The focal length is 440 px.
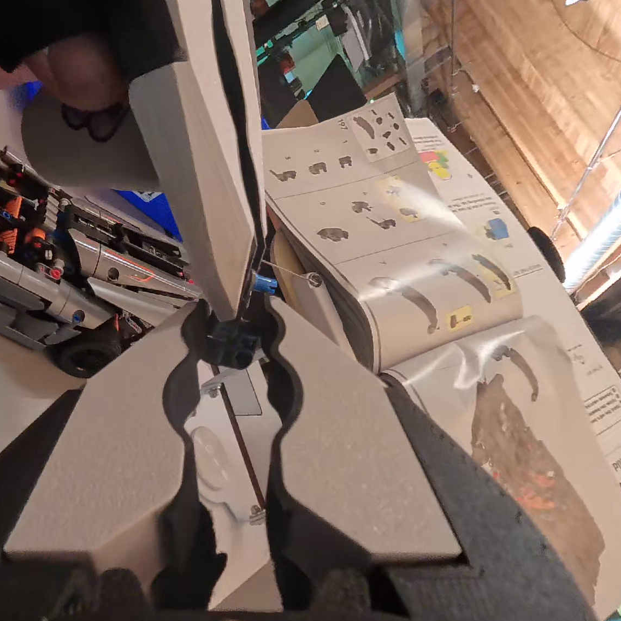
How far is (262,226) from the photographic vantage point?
13.9cm

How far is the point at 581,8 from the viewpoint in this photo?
4491mm

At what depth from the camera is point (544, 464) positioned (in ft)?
1.243

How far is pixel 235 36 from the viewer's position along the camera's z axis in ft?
0.440

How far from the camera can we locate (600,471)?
414mm

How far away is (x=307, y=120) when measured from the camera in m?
2.139

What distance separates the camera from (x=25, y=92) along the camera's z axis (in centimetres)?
41.5

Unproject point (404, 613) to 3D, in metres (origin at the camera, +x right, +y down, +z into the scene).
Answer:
(0.011, 0.040, 0.058)

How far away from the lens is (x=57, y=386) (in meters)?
0.277

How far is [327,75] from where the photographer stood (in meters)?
2.111

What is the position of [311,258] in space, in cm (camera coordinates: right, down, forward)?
(-0.5, -3.9, 36.5)
